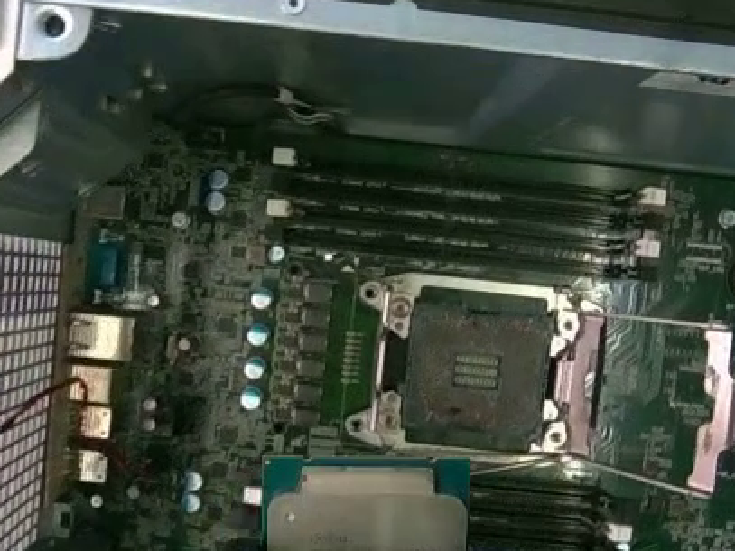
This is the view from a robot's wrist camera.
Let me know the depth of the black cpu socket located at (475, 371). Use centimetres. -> 30.0
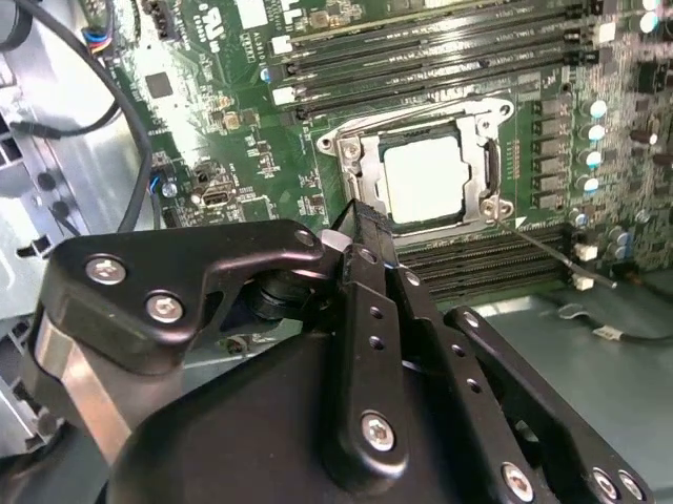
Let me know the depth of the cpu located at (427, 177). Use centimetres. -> 22.2
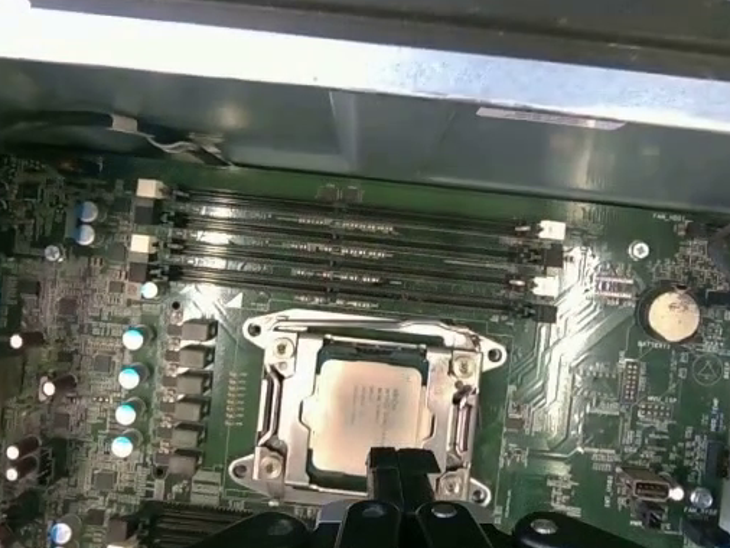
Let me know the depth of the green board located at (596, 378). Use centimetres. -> 22.7
